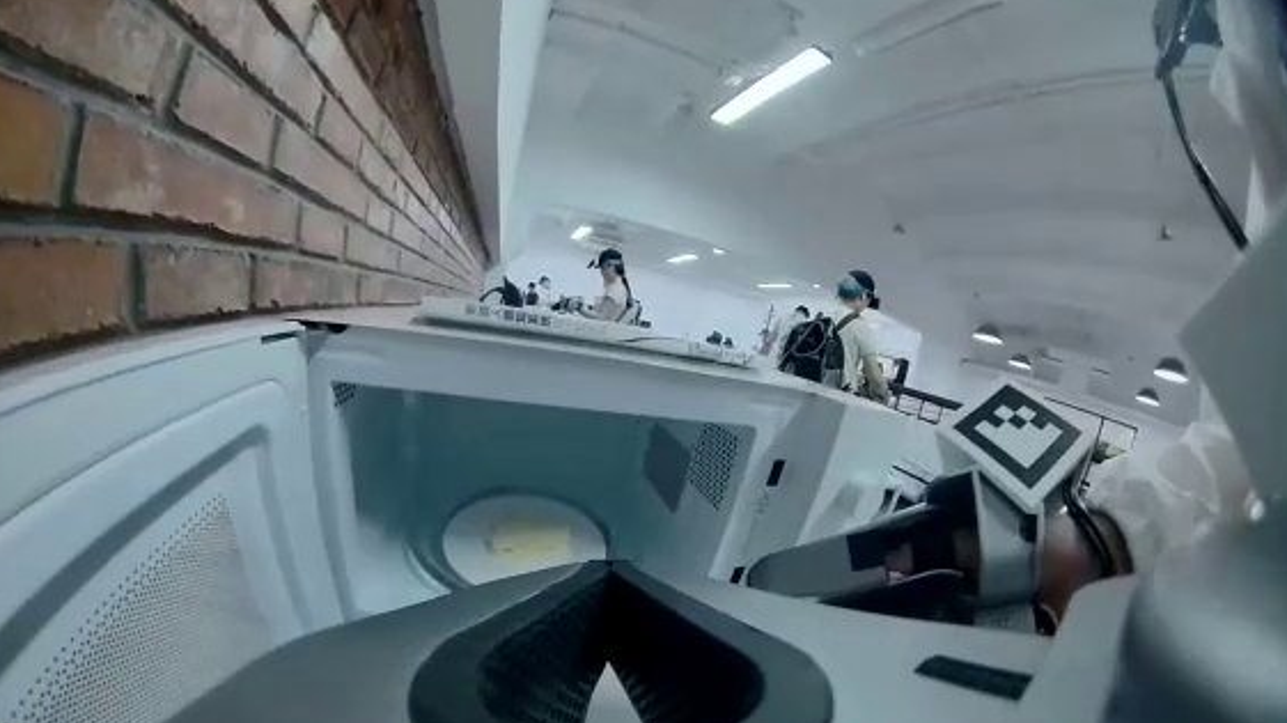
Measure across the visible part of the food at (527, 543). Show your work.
True span: about 7.9 cm
Opposite edges: (487, 543), (570, 543)
Apparent span = 570 - 487 = 83 px
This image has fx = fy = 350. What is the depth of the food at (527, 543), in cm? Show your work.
Distance = focal length * true span / apparent span = 350 * 7.9 / 83 = 33.3 cm
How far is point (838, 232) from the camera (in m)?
3.502
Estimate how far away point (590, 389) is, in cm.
20.3
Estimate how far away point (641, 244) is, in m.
3.689
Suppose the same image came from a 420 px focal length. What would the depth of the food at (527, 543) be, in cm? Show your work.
Distance = focal length * true span / apparent span = 420 * 7.9 / 83 = 40.0 cm
